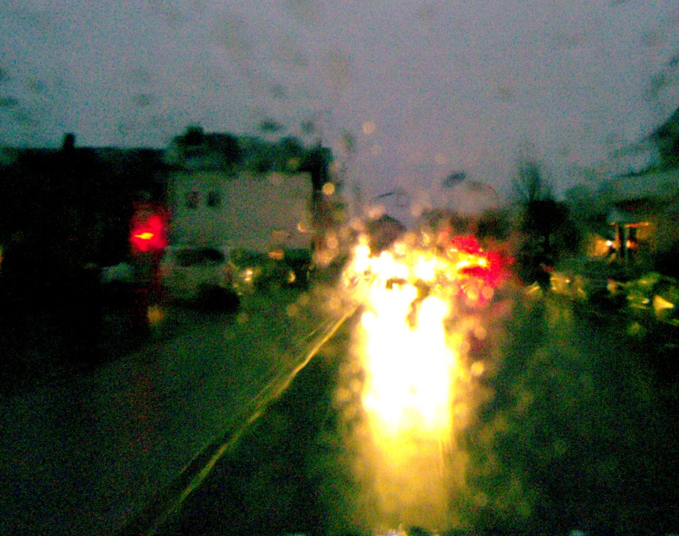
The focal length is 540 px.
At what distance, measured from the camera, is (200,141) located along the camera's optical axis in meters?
34.2

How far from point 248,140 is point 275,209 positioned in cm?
617

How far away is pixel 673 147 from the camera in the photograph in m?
20.8

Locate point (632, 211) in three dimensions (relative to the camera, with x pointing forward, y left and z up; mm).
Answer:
(23842, -13666, 2621)

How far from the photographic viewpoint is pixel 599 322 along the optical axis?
523 inches

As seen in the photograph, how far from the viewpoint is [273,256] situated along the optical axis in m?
26.1

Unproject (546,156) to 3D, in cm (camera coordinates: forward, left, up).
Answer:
(2624, -1051, 558)

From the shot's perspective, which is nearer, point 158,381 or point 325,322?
point 158,381

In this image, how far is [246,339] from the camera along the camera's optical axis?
10.8 m

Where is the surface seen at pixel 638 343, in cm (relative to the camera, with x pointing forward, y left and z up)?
(1036, -605, -152)

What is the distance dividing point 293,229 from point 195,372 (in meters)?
23.6

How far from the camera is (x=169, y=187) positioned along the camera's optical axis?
31.1 meters

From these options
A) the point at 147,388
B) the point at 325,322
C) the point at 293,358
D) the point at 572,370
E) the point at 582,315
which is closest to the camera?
the point at 147,388

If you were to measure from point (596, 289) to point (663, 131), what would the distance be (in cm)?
1395

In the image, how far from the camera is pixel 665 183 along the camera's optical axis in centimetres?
2127

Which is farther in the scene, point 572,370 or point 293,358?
point 293,358

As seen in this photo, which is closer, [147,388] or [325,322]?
[147,388]

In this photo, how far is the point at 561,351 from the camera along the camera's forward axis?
30.1ft

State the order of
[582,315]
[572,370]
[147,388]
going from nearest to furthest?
[147,388] < [572,370] < [582,315]

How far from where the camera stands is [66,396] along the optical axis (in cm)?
675

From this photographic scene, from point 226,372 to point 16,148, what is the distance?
1292 inches

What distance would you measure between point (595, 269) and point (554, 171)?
1150 cm

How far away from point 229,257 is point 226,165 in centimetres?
1678
